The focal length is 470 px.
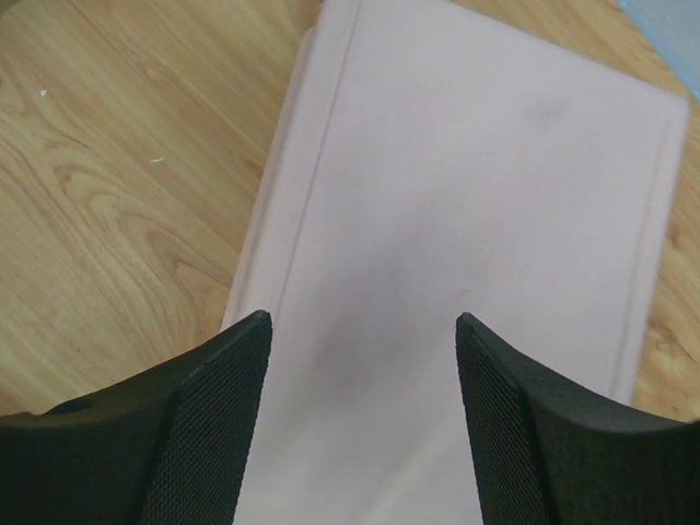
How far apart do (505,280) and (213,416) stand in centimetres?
14.8

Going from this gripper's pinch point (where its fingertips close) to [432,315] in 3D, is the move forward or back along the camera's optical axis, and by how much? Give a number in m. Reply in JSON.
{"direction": "forward", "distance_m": 0.053}

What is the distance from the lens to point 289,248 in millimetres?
193

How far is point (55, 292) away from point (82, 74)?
11.6 centimetres

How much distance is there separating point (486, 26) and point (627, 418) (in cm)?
19.2

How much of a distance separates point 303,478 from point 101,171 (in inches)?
7.46

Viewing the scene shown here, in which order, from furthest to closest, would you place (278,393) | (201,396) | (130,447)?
(278,393), (201,396), (130,447)

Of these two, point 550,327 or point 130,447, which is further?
point 550,327

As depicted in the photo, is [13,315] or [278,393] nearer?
[278,393]

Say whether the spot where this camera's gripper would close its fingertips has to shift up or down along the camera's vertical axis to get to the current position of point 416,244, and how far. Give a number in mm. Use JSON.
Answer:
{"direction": "up", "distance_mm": 26}

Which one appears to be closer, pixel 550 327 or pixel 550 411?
pixel 550 411

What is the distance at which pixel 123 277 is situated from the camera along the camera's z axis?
0.853 ft

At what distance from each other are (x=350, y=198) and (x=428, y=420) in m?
0.10

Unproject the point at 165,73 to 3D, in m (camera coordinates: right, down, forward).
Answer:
(-0.101, -0.104, 0.264)

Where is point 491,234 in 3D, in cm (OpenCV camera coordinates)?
(6.4, -1.2, 20.6)

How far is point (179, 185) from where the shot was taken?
0.870 ft

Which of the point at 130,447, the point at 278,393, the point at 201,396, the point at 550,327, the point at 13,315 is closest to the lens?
the point at 130,447

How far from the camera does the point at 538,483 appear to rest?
0.225ft

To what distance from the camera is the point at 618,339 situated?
0.713 ft

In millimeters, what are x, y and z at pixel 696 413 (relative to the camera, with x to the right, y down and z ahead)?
(252, 111, 324)

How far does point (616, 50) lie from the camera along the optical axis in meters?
0.31

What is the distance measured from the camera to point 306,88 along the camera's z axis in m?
0.19

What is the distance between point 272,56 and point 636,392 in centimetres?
32.5

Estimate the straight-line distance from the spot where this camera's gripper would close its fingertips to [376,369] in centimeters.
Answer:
5.6

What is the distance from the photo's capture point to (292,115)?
194 mm

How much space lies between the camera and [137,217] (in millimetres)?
261

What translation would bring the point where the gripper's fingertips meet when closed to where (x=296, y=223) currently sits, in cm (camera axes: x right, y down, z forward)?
(-2.5, -3.4, 4.4)
